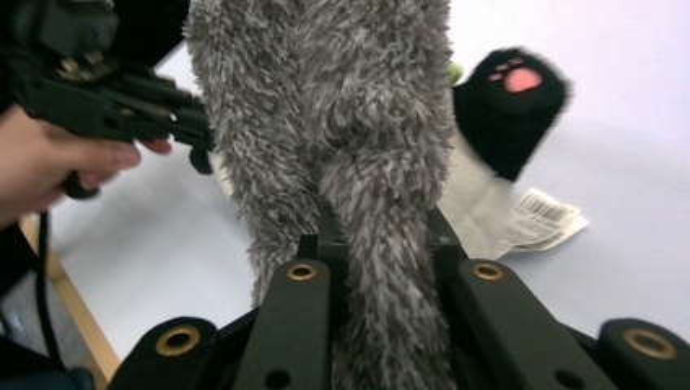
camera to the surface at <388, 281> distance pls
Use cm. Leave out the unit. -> 7.4
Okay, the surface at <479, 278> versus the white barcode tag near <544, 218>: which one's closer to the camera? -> surface at <479, 278>
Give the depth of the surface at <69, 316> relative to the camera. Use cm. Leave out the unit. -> 32.4
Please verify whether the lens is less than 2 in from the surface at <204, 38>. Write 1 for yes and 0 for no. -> 0
